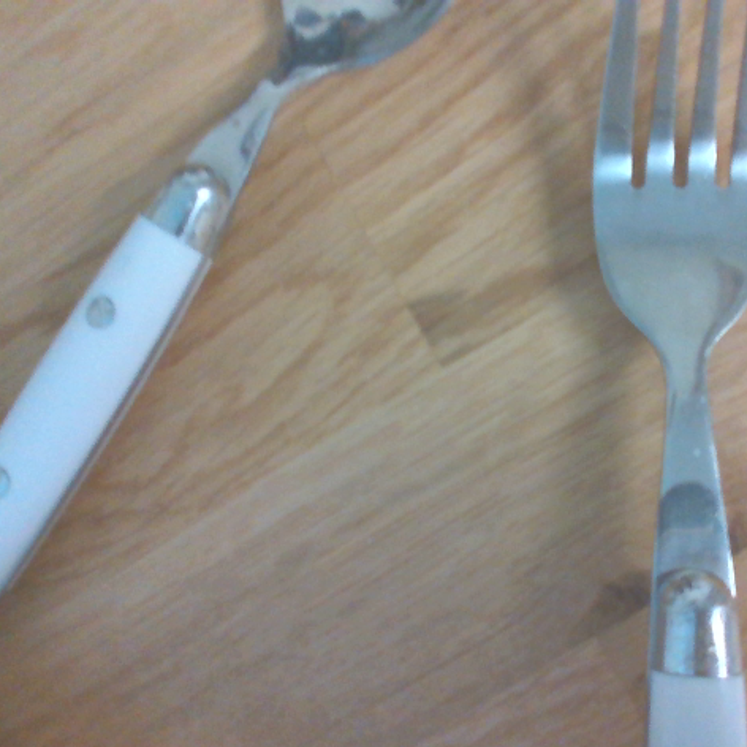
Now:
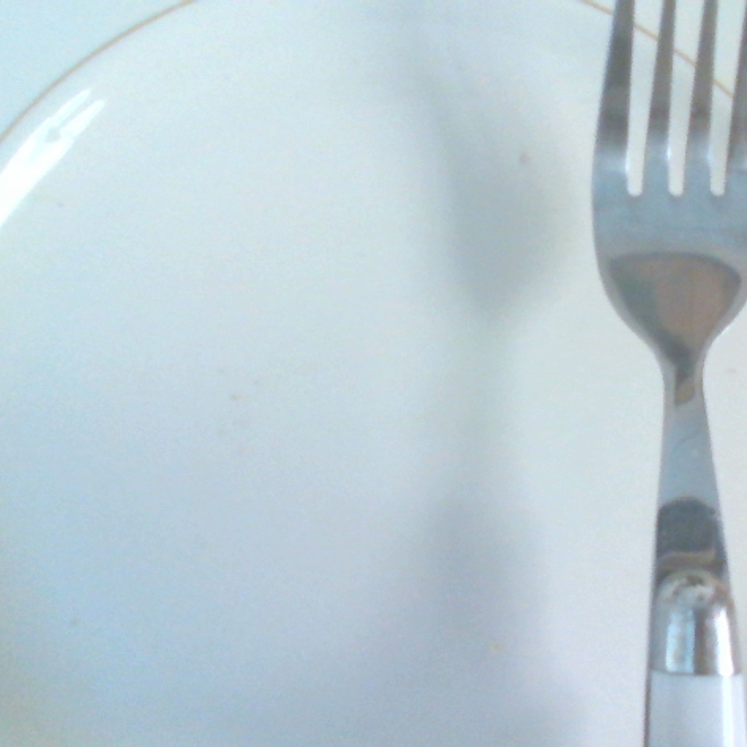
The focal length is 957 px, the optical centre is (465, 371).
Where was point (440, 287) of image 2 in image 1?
out of view
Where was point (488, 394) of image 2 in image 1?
out of view
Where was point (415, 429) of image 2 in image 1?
out of view
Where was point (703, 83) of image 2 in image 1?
moved
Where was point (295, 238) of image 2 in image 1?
out of view
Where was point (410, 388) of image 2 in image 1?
out of view
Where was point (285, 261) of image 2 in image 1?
out of view
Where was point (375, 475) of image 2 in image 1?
out of view
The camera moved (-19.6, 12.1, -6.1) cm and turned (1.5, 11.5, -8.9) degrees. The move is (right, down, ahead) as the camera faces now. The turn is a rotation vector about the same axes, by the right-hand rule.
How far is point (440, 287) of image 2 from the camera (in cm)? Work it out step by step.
Same point in image 1: out of view, so can't triangulate
Depth by eye: about 18.2 cm
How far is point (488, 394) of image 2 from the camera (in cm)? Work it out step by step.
Same point in image 1: out of view, so can't triangulate
Depth by eye: about 17.9 cm
